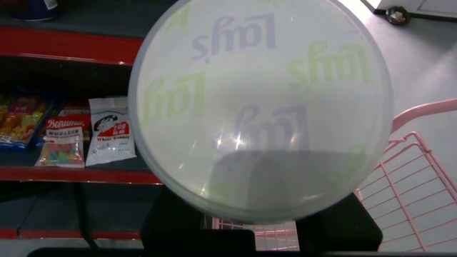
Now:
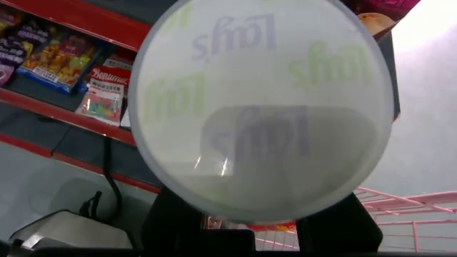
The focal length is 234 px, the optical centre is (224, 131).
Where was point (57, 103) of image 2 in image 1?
[13, 163]
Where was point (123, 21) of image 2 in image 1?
[56, 35]
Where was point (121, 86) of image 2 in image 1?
[79, 128]
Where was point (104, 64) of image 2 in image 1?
[59, 115]
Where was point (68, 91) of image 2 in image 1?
[23, 147]
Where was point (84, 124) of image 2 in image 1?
[46, 175]
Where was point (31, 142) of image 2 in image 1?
out of view
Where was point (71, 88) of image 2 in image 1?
[26, 144]
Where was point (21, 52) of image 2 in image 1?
out of view
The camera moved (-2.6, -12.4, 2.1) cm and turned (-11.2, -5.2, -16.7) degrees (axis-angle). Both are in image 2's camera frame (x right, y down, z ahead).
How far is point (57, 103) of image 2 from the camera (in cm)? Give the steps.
Match in image 1: (13, 163)
Lens distortion: small
Corrected for the turn = (13, 163) rotated by (11.2, 5.2, 16.7) degrees = (52, 61)
Shift in y = 61 - 103 = -42 px
Pixels from centre = 61 - 131 = -70 px
Depth = (focal length · move down - pixels from centre · move ahead) / shift = (234 · (-12.4) - (-70) · 2.1) / (-42) = (-2901.6 - (-147)) / (-42) = -2754.6 / (-42) = 65.6 cm
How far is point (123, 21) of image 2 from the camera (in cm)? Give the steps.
Match in image 1: (56, 35)
Lens distortion: small
Corrected for the turn = (56, 35) rotated by (11.2, 5.2, 16.7) degrees = (110, -62)
Shift in y = -62 - 21 = -83 px
Pixels from centre = -62 - 131 = -193 px
Depth = (focal length · move down - pixels from centre · move ahead) / shift = (234 · (-12.4) - (-193) · 2.1) / (-83) = (-2901.6 - (-405.3)) / (-83) = -2496.3 / (-83) = 30.1 cm
